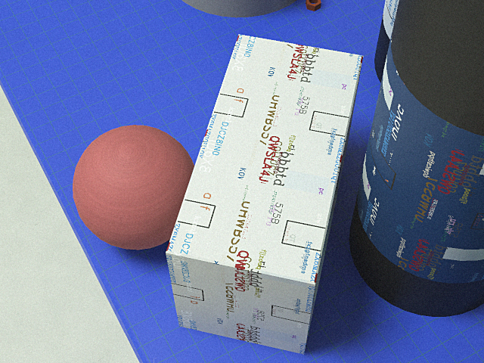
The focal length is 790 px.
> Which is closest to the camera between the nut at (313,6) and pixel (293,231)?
Pixel (293,231).
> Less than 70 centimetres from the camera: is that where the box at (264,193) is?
Yes.
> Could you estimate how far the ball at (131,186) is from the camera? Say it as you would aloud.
Thirty-nine centimetres.
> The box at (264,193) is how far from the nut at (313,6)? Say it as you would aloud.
Twenty-two centimetres.
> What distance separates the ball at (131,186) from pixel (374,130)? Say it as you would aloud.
Twelve centimetres.
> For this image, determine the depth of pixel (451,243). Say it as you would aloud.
Thirty-five centimetres.
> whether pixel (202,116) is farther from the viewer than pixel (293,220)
Yes.
